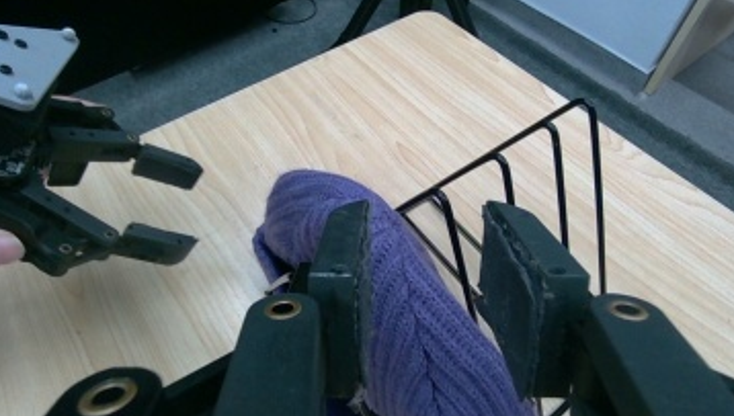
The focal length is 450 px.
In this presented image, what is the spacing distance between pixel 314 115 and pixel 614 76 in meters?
1.270

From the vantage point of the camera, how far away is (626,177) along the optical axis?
39.7cm

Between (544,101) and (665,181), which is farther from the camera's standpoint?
(544,101)

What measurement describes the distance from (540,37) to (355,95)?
127.6cm

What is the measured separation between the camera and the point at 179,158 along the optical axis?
30.2cm

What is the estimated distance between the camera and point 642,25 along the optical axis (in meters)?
1.219

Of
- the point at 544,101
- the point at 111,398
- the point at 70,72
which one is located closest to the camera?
the point at 111,398

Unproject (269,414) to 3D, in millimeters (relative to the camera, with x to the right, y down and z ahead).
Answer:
(-11, 23, 51)

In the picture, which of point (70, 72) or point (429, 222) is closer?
point (429, 222)

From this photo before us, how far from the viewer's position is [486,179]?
39.9cm

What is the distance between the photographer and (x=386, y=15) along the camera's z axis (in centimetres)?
162.6

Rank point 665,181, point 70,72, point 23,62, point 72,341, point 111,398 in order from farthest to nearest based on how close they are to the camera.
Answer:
point 70,72
point 665,181
point 72,341
point 23,62
point 111,398

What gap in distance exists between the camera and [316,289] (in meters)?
0.075

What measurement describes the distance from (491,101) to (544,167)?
0.096 m

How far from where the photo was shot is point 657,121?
1.255 metres

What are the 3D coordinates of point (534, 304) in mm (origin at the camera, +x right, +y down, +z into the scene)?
(29, 16, 75)

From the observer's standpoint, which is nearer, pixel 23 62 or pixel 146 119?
pixel 23 62

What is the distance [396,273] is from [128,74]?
156.2 cm

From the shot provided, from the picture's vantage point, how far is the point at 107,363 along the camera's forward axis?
12.34 inches

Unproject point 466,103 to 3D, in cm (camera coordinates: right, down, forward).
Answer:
(10.3, -10.8, 45.6)

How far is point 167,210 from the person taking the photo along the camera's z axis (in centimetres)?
39.1

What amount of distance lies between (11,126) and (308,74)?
1.022 feet

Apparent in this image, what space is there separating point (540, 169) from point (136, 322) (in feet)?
1.169
